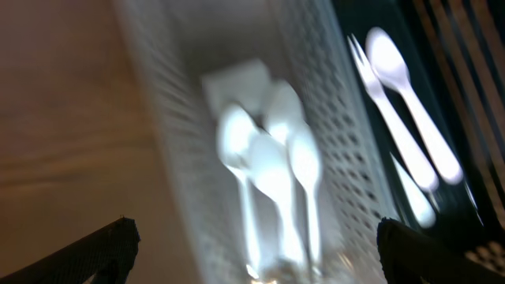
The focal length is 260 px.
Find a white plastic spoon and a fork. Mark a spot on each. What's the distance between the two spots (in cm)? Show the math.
White plastic spoon: pixel (390, 68), depth ≈ 24.4 cm
Fork: pixel (418, 164), depth ≈ 24.6 cm
Difference across the image ≈ 9.7 cm
Depth difference = 24.6 - 24.4 = 0.2 cm
Total distance = √(difference across the image² + depth difference²) = √(9.7² + 0.2²) = 9.7 cm
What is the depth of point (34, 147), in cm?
23.8
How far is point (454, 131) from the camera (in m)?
0.246
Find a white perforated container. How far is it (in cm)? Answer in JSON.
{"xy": [193, 36], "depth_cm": 24.6}
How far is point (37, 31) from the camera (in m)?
0.239
